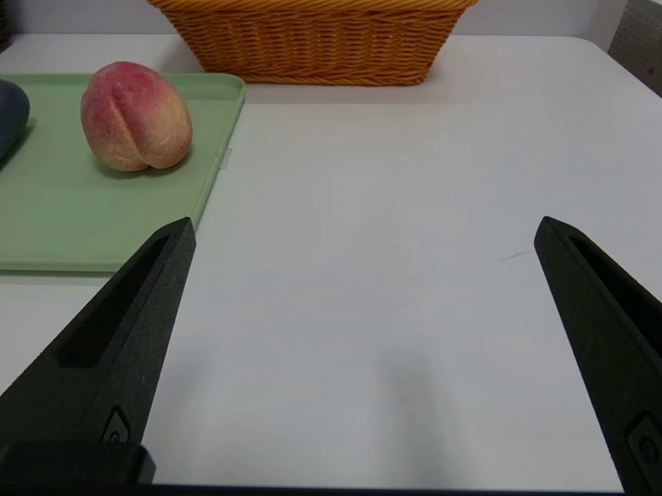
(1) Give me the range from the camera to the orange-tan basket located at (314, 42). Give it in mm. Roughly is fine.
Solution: 415
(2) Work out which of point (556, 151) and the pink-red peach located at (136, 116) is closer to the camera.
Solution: pink-red peach located at (136, 116)
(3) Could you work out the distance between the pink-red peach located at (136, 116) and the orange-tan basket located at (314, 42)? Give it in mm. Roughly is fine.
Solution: 199
